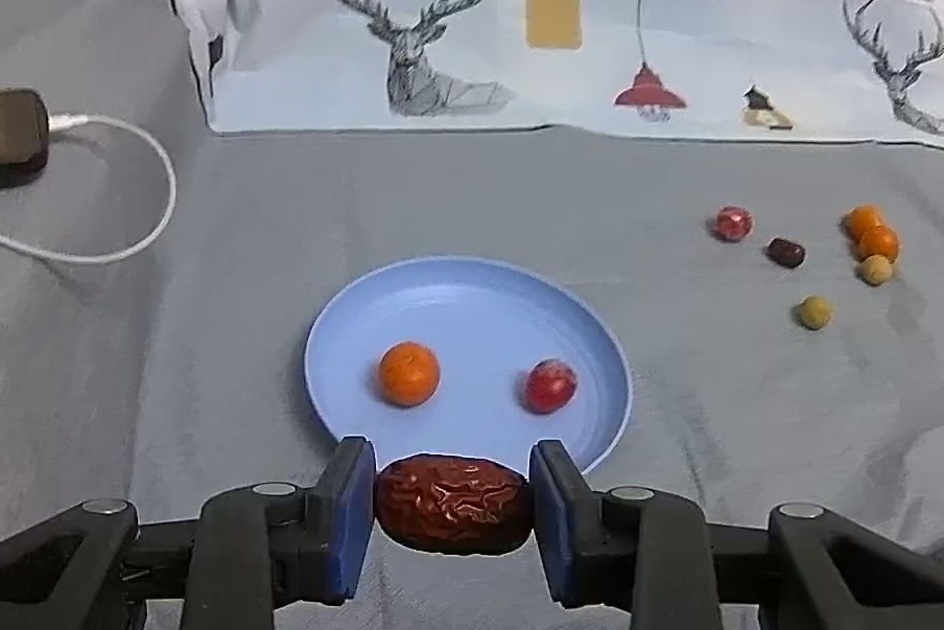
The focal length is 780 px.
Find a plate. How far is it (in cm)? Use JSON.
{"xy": [476, 312], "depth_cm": 53.0}
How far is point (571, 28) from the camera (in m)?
0.802
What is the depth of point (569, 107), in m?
0.776
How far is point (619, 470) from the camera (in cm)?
44.7
